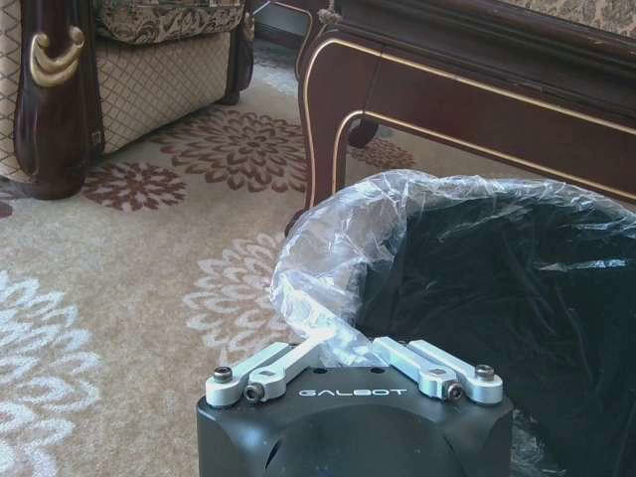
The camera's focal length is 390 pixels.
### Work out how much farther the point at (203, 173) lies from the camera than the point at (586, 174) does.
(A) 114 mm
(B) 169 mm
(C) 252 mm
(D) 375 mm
D

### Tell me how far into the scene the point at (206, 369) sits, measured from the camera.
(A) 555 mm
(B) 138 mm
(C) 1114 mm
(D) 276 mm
A

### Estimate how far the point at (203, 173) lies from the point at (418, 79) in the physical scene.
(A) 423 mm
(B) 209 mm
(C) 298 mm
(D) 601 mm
D

